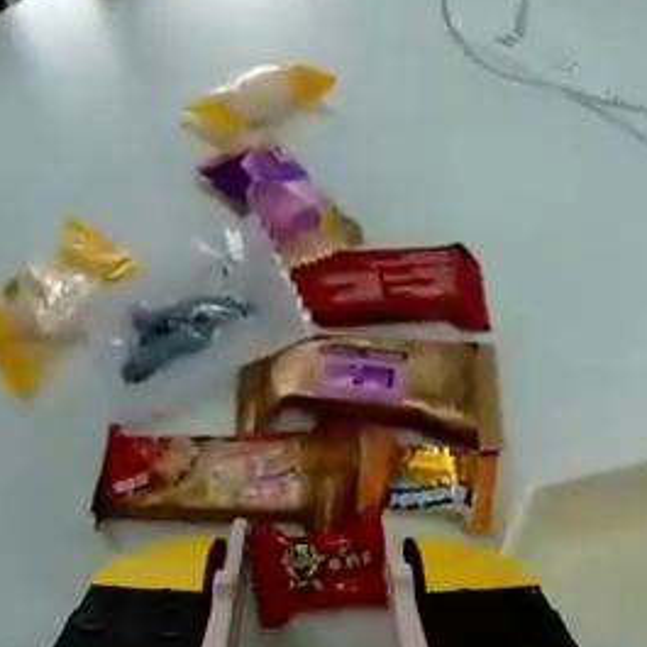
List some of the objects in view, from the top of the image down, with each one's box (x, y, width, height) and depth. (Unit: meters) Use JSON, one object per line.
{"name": "clear plastic snack packet", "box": [186, 63, 151, 86], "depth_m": 0.245}
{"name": "purple snack packet", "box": [200, 144, 161, 122], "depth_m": 0.205}
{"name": "clear plastic snack packet", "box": [107, 220, 206, 205], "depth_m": 0.176}
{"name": "dark red snack packet", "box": [293, 244, 198, 88], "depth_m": 0.183}
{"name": "brown snack bar", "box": [237, 334, 266, 118], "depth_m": 0.156}
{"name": "brown snack bar", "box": [93, 425, 268, 105], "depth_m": 0.147}
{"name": "brown snack bar", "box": [356, 427, 142, 108], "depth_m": 0.148}
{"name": "dark red snack packet", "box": [249, 513, 139, 114], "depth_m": 0.131}

